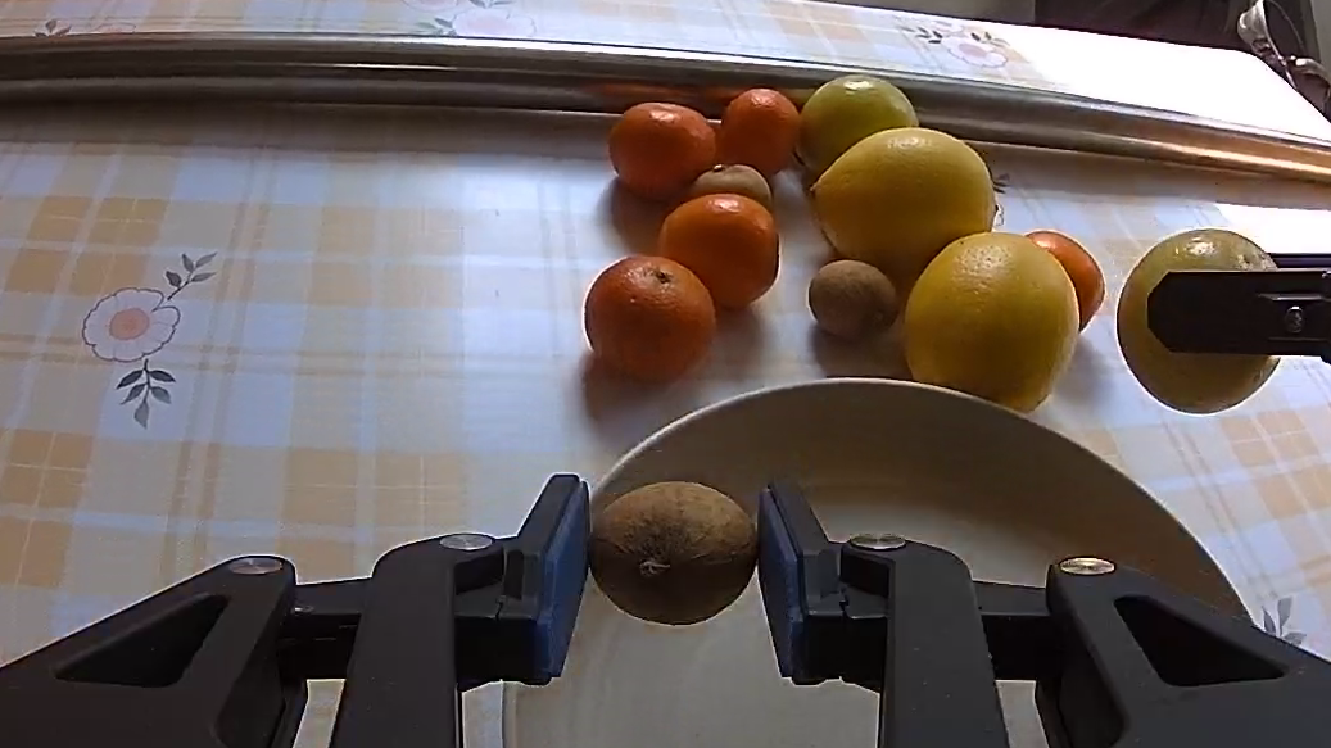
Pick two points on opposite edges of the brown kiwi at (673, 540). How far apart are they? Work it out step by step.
Real size ≈ 2.1 cm
Endpoints: (673, 481), (673, 626)
Apparent size = 626 − 481 = 145 px
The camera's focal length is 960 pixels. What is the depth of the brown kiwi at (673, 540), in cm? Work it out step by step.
Depth = focal length × real size / apparent size = 960 × 2.1 / 145 = 13.9 cm
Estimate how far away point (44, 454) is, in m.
0.21
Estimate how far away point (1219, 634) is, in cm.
7.6
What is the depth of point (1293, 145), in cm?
46.7
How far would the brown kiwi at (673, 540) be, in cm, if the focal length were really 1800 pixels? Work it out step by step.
Depth = focal length × real size / apparent size = 1800 × 2.1 / 145 = 26.1 cm
